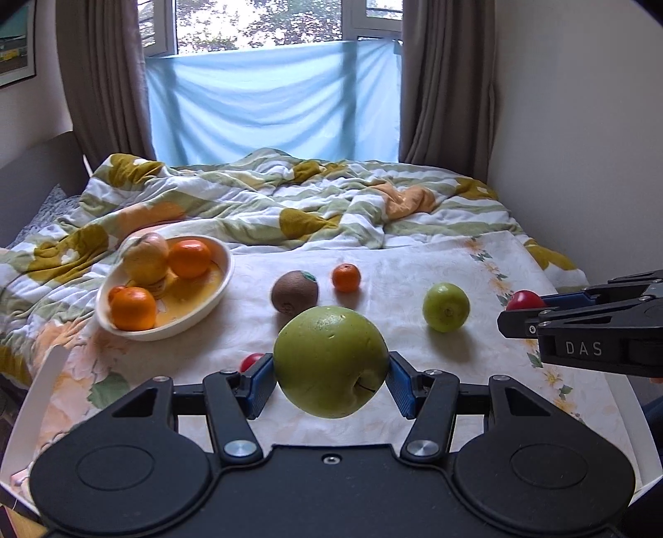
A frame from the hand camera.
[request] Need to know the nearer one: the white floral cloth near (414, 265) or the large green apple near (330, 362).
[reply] The large green apple
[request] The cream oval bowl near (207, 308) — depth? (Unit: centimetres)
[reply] 31.4 cm
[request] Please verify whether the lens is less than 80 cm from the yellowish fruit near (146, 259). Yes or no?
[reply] Yes
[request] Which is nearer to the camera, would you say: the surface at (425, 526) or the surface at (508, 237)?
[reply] The surface at (425, 526)
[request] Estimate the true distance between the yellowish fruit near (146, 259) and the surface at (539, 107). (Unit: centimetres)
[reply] 124.8 cm
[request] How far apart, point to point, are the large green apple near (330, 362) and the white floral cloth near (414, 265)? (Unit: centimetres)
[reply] 31.9 cm
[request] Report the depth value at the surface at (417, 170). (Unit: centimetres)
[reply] 120.0 cm
